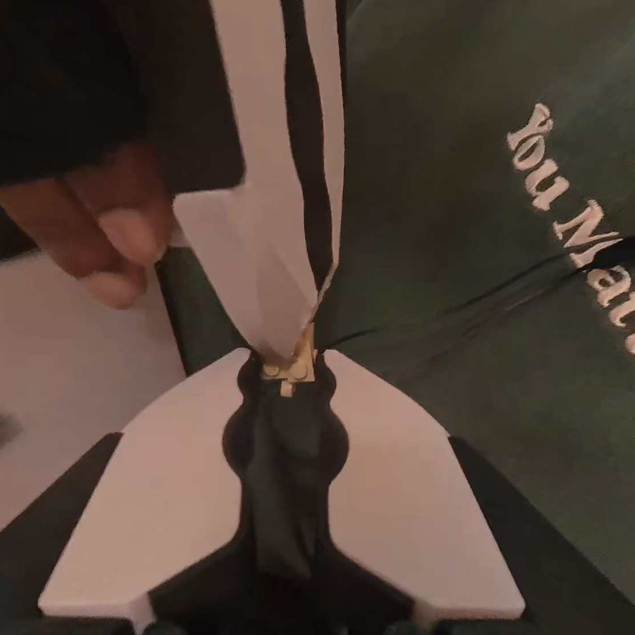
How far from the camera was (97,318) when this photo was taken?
228 millimetres

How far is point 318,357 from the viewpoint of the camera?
0.122 m

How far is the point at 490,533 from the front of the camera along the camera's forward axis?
71mm

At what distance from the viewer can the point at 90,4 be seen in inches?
2.76

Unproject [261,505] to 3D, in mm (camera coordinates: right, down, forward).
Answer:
(-28, 95, 214)

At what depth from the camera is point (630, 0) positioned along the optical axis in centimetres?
17.3

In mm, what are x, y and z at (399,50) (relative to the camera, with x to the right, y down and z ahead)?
(32, -105, 211)

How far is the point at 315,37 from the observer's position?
111mm

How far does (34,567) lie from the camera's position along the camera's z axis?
0.059 meters

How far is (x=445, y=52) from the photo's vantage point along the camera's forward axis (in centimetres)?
20.1

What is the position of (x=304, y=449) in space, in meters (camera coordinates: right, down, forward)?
(-0.006, 0.062, 0.202)

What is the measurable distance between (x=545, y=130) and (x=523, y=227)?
3.2 centimetres

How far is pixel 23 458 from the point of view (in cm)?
18.2
